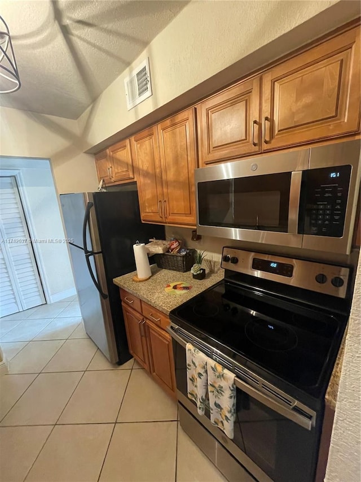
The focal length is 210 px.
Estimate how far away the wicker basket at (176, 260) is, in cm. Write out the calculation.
Opposite edges: (153, 259), (195, 251)
Physical span ≈ 38.6 cm
Span in pixels = √((195 − 153)² + (259 − 251)²) = 43 px
Distance from the camera = focal length × physical span / span in pixels = 210 × 38.6 / 43 = 188.5 cm
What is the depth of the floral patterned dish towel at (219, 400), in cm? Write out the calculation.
Opposite edges: (220, 365), (224, 433)
Physical span ≈ 31.2 cm
Span in pixels = √((224 − 220)² + (433 − 365)²) = 68 px
Distance from the camera = focal length × physical span / span in pixels = 210 × 31.2 / 68 = 96.4 cm
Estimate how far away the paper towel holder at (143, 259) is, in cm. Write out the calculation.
Opposite edges: (138, 242), (142, 281)
Physical span ≈ 32.8 cm
Span in pixels = √((142 − 138)² + (281 − 242)²) = 39 px
Distance from the camera = focal length × physical span / span in pixels = 210 × 32.8 / 39 = 176.6 cm
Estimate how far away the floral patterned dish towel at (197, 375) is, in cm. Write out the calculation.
Opposite edges: (197, 349), (199, 414)
Physical span ≈ 33.7 cm
Span in pixels = √((199 − 197)² + (414 − 349)²) = 65 px
Distance from the camera = focal length × physical span / span in pixels = 210 × 33.7 / 65 = 108.9 cm
